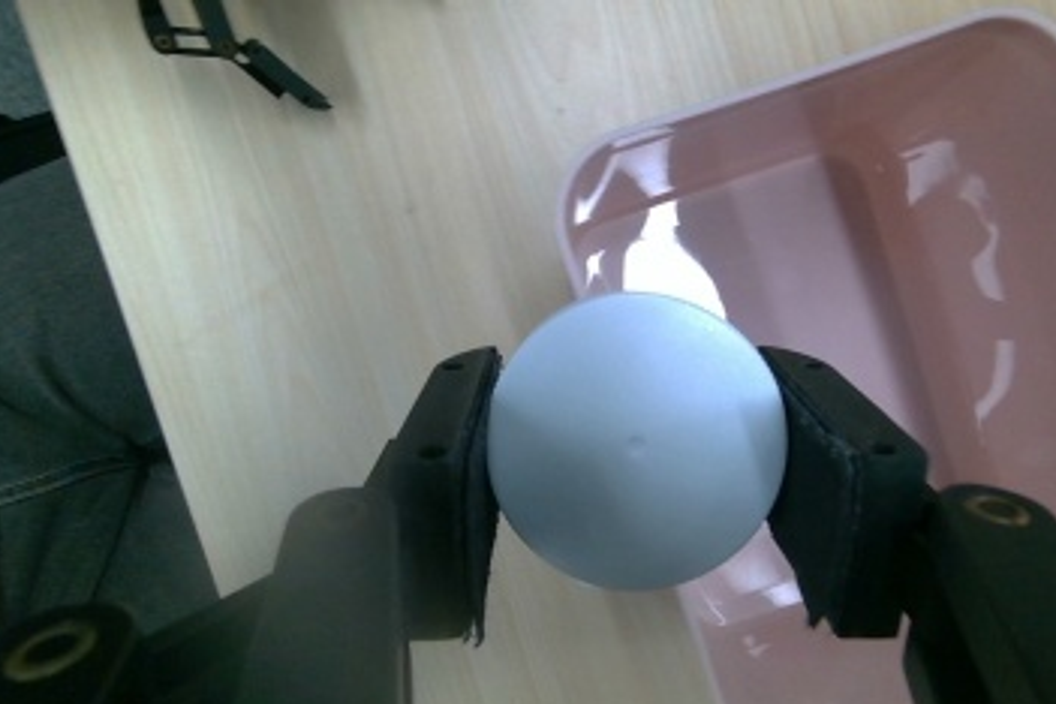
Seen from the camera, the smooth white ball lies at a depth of 85 mm.
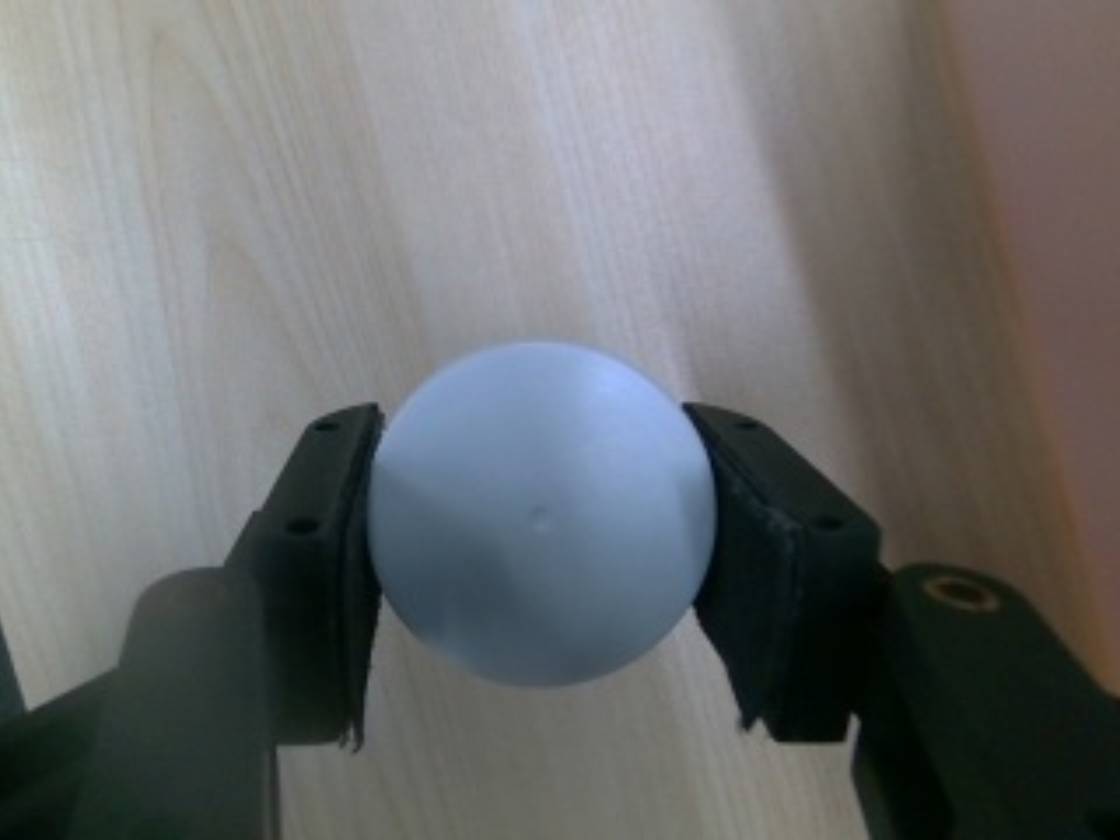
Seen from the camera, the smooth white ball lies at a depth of 83 mm.
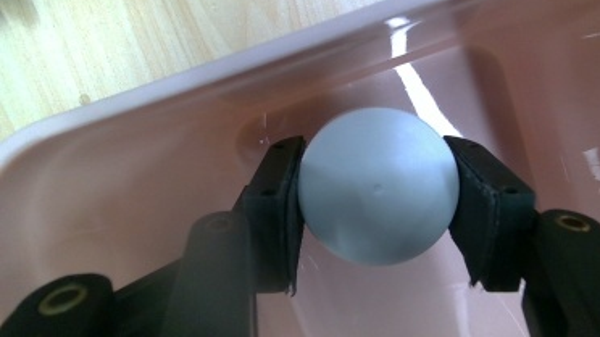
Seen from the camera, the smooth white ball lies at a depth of 84 mm.
